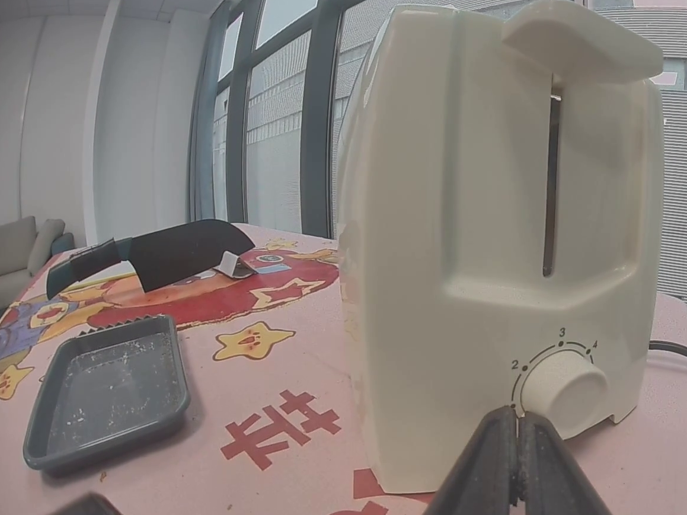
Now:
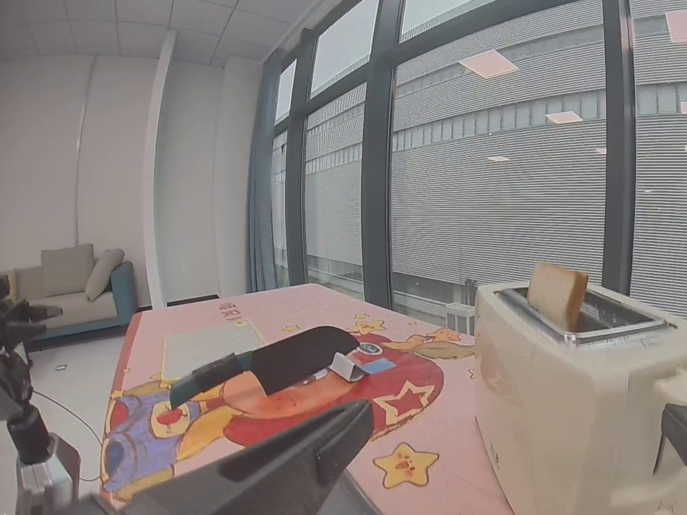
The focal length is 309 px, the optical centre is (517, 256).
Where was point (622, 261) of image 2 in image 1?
hidden
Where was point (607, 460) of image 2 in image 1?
[420, 158]
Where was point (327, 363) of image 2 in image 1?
[214, 263]
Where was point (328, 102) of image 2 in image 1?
[272, 53]
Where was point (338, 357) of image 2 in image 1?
[227, 255]
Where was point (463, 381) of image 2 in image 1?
hidden
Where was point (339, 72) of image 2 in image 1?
[287, 22]
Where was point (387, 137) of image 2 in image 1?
[330, 86]
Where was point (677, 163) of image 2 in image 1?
hidden
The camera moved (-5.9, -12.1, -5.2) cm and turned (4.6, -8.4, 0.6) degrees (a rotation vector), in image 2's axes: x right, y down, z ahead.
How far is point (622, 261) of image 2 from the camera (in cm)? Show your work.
Match in image 1: hidden, so can't triangulate
Estimated depth ≈ 102.4 cm
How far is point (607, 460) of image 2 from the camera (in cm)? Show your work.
Match in image 1: (420, 158)
Lens distortion: too large to triangulate
Estimated depth ≈ 13.4 cm
